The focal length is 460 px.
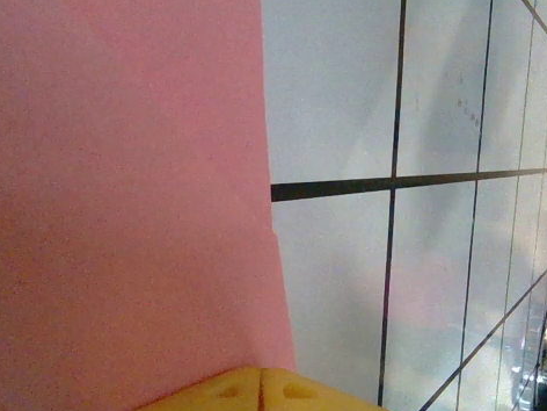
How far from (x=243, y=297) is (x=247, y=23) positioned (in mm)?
55

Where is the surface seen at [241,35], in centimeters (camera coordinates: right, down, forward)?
(-0.6, -3.3, 9.0)

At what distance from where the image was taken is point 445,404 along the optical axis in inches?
8.95

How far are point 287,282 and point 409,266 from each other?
3.02 inches

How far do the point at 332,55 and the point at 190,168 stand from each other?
5.5 cm

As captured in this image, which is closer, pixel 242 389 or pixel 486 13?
pixel 242 389

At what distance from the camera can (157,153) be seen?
0.076m

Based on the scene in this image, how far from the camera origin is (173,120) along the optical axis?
0.078 metres

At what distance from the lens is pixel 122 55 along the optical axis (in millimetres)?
70

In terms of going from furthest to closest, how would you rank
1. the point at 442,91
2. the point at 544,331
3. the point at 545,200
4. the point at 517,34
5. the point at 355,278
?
the point at 544,331, the point at 545,200, the point at 517,34, the point at 442,91, the point at 355,278

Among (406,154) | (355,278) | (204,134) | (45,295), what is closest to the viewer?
(45,295)

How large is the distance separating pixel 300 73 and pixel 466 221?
0.151 m

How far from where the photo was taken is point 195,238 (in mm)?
84

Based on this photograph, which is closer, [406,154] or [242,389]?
[242,389]

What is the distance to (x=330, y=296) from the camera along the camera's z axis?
12.7 cm

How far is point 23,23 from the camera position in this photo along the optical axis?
0.191 ft

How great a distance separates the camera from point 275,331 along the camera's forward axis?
0.344 ft

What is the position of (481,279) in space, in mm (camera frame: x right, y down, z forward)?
(115, 41, 258)

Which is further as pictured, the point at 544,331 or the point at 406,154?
the point at 544,331

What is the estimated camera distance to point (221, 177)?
8.8 cm

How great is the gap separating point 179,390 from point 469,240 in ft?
0.630

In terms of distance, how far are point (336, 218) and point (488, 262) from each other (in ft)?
0.594

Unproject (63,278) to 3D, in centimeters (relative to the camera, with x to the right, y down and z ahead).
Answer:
(-3.0, 1.0, 6.4)
